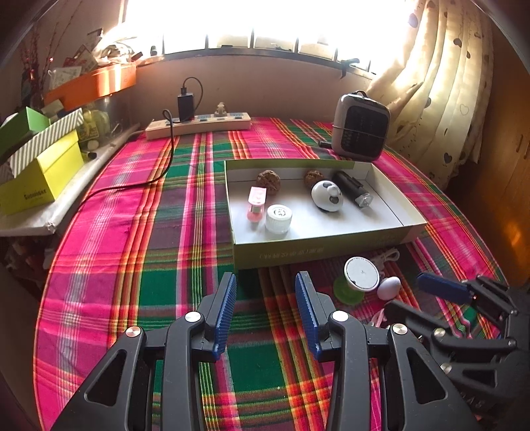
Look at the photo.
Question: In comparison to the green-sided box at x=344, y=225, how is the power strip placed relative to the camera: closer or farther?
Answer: Farther

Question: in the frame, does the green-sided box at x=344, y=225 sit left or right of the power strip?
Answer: Right

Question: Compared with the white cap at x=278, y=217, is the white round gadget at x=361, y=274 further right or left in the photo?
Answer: Right

